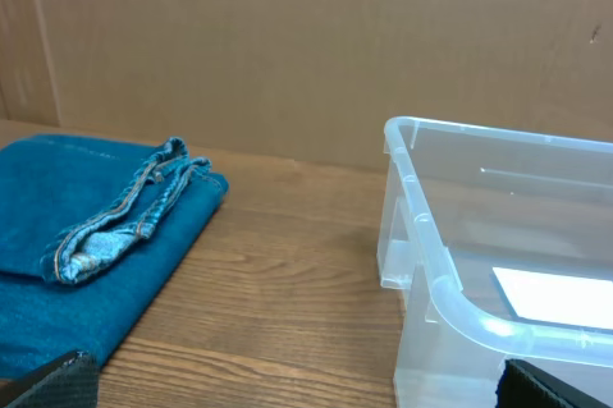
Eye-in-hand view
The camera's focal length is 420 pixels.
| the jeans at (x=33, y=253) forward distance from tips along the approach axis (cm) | 18 |
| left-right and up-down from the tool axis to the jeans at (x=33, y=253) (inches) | left: 7, down: 3 |
